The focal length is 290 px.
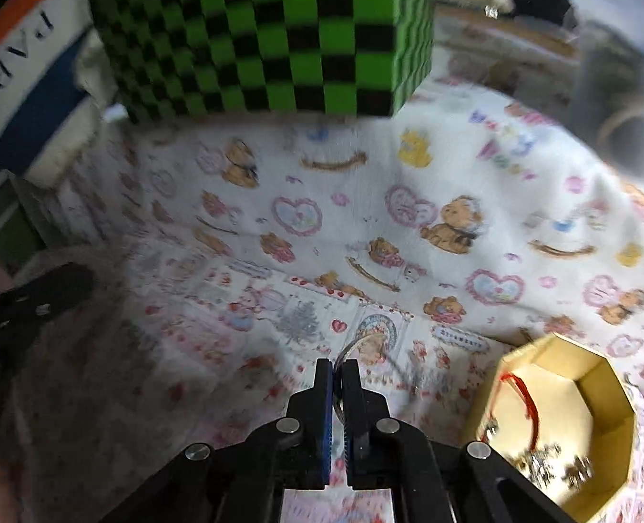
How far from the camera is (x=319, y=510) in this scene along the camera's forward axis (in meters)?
0.114

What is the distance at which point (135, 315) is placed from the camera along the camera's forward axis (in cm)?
21.0

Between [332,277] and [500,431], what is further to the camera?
[332,277]

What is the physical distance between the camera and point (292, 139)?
0.480ft

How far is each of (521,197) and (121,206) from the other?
0.371 meters

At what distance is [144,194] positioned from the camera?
0.244 meters

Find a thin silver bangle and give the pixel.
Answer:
(360,341)

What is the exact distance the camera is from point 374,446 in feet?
0.215

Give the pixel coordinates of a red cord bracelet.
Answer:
(525, 395)

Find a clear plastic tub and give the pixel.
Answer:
(640, 89)

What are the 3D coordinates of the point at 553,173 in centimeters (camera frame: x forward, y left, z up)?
(9.5, -10.0, 4.2)

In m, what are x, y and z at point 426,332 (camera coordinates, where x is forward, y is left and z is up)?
(0.188, -0.072, -0.048)

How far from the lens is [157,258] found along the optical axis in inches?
10.29

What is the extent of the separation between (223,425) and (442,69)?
28.5 cm

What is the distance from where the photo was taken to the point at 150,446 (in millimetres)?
136

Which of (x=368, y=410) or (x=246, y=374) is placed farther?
(x=246, y=374)

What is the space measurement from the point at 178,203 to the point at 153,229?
3.27 inches

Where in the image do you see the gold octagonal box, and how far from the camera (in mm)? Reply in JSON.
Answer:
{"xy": [570, 413], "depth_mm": 126}

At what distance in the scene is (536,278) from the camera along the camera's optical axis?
13.4 cm

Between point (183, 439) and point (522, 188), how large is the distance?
23.2 centimetres

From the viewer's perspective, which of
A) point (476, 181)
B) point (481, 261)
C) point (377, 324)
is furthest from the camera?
point (377, 324)
